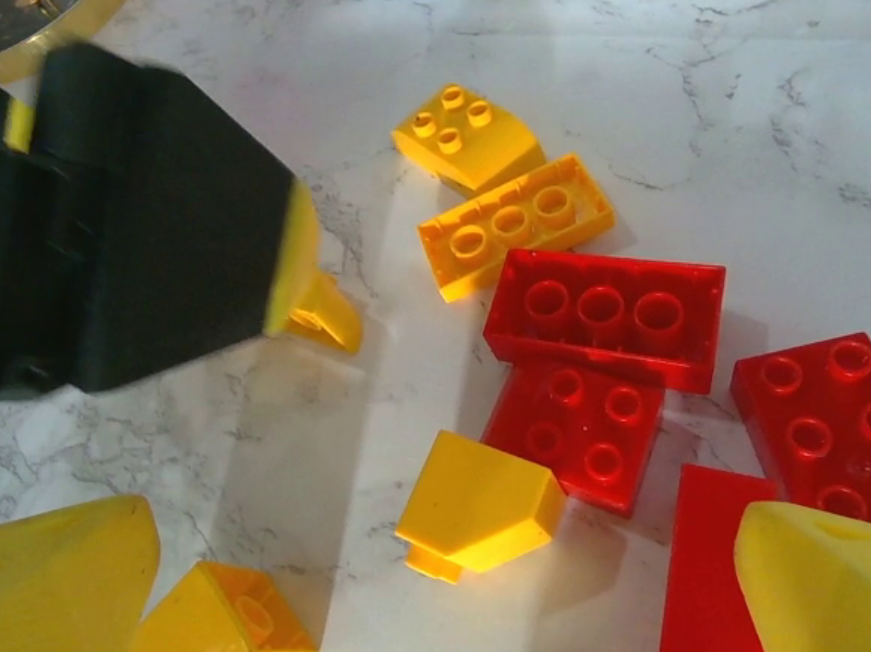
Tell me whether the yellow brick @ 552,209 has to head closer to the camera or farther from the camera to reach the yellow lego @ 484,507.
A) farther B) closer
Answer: B
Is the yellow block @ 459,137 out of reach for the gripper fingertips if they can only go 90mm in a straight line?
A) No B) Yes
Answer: B
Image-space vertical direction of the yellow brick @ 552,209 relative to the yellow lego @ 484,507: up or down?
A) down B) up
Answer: B
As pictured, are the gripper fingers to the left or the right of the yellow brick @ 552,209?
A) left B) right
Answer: A
